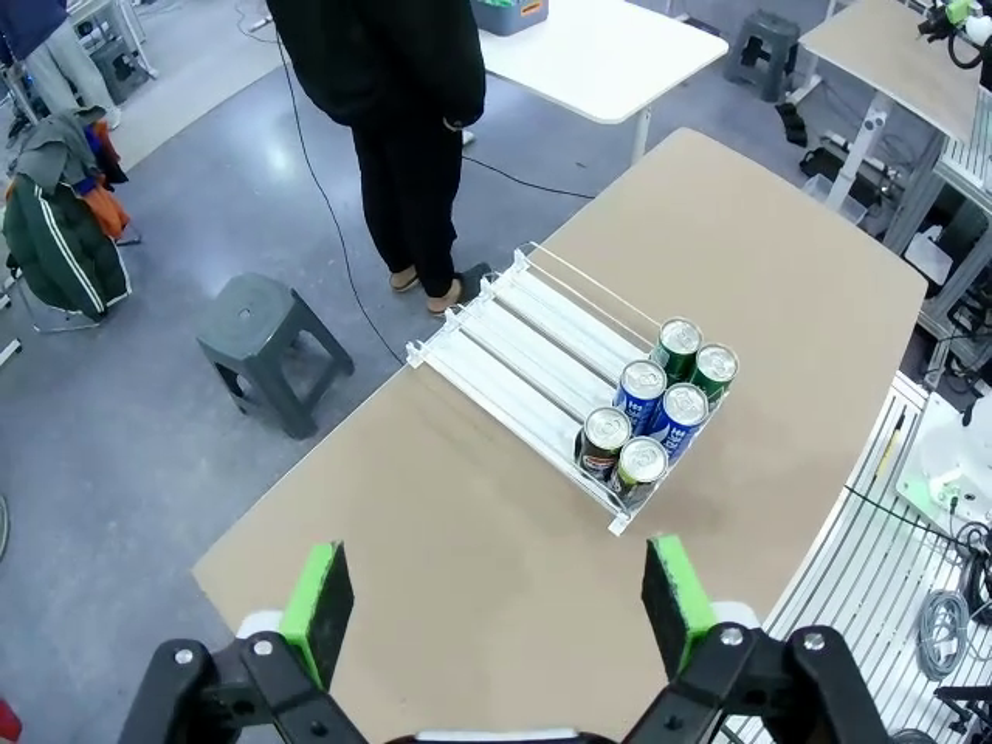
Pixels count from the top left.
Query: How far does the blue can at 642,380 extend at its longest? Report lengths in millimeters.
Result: about 69 mm
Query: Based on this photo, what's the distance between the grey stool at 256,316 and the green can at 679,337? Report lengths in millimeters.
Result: about 1193 mm
